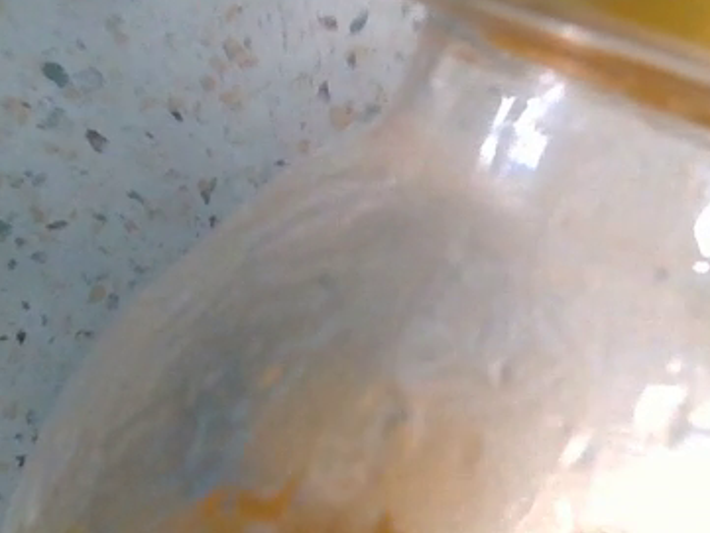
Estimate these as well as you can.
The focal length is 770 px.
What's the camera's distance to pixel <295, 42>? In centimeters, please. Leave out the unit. 11.7
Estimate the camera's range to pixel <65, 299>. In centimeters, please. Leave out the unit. 12.4
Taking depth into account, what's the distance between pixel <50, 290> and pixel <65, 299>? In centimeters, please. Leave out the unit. 0.3
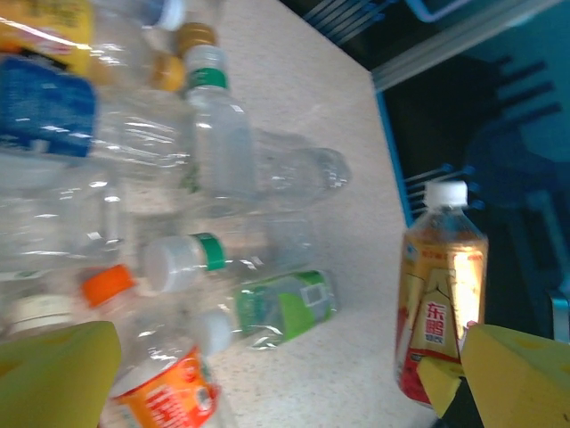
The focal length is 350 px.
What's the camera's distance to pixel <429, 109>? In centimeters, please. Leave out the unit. 75.8
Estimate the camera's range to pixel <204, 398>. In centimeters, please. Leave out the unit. 21.8
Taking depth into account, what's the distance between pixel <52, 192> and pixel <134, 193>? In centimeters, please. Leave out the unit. 12.3
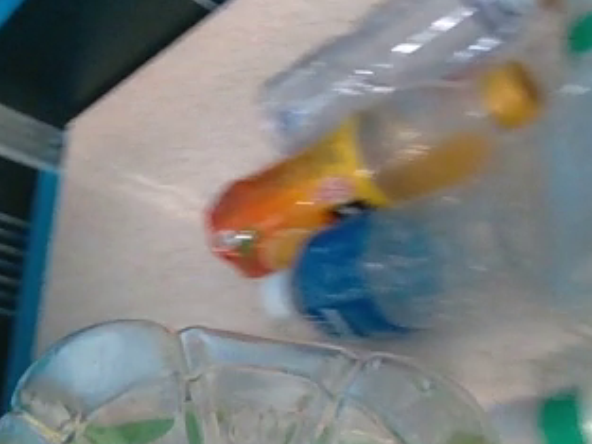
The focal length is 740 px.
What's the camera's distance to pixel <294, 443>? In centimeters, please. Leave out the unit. 6.2
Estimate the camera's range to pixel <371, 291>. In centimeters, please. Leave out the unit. 36.3
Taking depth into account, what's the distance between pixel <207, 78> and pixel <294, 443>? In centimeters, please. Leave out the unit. 60.8
